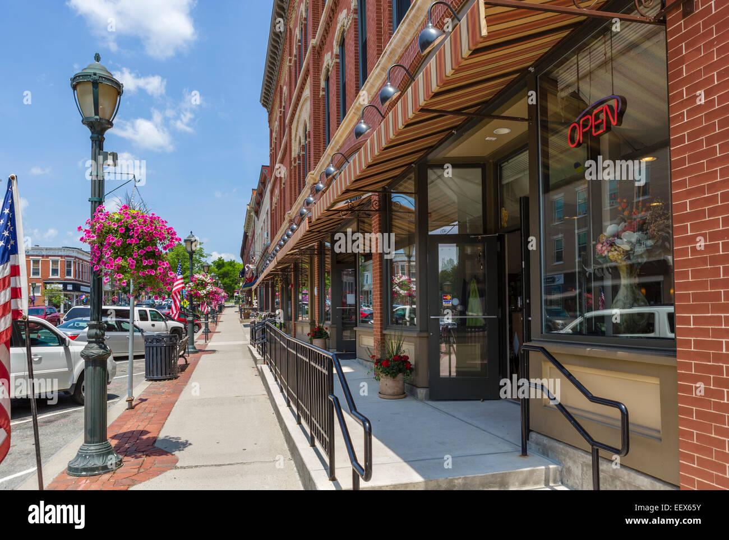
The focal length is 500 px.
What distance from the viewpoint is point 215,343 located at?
24109 millimetres

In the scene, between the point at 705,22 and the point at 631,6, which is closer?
the point at 705,22

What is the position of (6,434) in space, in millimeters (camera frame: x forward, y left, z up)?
(3805, 2712, -1251)

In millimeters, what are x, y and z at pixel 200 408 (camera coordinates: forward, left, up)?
(8859, 2893, -2448)

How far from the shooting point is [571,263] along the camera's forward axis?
15.4 ft

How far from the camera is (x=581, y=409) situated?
4.41 metres

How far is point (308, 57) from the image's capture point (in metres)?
18.0

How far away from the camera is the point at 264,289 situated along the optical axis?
1754 inches

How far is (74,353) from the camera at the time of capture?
9.05m

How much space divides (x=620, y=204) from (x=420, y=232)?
160 inches

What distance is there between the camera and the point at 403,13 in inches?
374

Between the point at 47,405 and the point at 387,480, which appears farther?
the point at 47,405

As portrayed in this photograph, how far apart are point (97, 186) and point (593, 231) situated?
17.4ft

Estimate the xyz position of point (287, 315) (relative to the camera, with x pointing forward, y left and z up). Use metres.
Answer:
(25.23, 3.85, -2.27)

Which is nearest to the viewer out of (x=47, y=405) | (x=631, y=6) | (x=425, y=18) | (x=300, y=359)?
(x=631, y=6)

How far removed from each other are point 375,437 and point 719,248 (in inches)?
150

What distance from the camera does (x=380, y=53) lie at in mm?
10320

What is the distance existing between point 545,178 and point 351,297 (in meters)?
9.76

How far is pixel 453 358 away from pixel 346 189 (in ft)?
10.1

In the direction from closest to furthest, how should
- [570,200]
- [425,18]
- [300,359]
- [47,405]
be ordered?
[570,200] < [300,359] < [425,18] < [47,405]

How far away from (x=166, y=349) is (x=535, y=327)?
377 inches

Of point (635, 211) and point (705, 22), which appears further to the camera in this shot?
point (635, 211)

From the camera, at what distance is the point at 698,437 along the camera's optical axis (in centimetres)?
312
